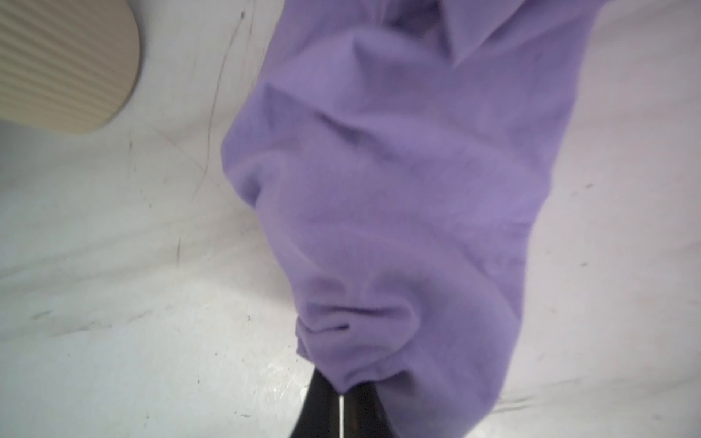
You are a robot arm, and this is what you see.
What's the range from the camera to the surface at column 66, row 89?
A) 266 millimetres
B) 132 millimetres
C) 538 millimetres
B)
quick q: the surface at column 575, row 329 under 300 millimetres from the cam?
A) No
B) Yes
B)
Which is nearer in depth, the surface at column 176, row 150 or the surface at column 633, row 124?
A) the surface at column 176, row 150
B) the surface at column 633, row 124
B)
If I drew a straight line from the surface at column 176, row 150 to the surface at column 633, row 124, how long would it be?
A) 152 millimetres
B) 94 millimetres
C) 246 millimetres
C)
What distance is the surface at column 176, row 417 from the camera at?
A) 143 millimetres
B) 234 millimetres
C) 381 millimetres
A)
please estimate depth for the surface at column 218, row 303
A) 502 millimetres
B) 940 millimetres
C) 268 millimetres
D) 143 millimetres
D)
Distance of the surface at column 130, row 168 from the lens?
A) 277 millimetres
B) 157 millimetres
B)
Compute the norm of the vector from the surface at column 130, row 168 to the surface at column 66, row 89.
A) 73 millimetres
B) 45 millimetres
B)
